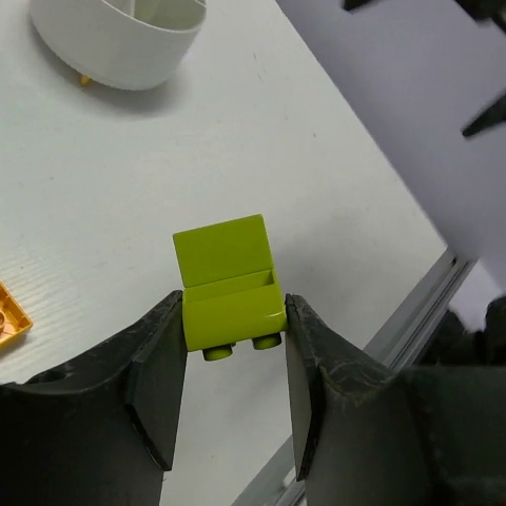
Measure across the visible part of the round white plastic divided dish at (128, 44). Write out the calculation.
Actual span ≈ 12.5 cm
Opposite edges: (47, 45), (190, 45)
Apparent span = 190 - 47 = 143 px
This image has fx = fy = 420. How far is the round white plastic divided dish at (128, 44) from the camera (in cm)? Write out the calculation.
Distance = focal length × actual span / apparent span = 420 × 12.5 / 143 = 36.7 cm
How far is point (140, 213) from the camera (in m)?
0.372
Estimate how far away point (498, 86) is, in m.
0.618
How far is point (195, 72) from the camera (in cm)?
50.7
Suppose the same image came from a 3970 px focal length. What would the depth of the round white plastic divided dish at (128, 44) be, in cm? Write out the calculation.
Distance = focal length × actual span / apparent span = 3970 × 12.5 / 143 = 347.0 cm
